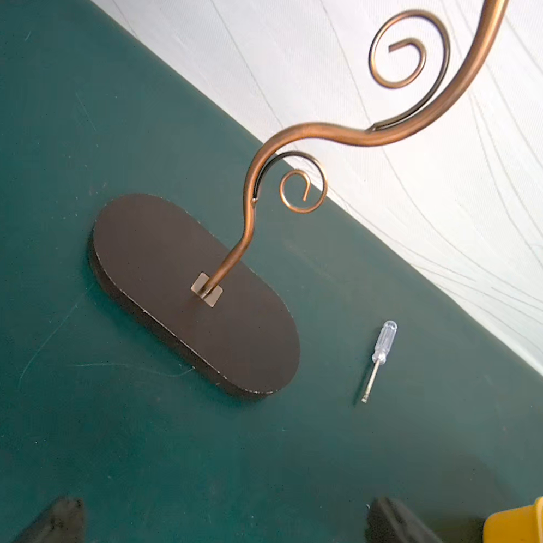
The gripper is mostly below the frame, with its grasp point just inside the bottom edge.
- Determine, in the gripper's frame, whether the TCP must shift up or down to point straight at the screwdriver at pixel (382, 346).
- down
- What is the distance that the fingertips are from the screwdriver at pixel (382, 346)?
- 39.9 cm
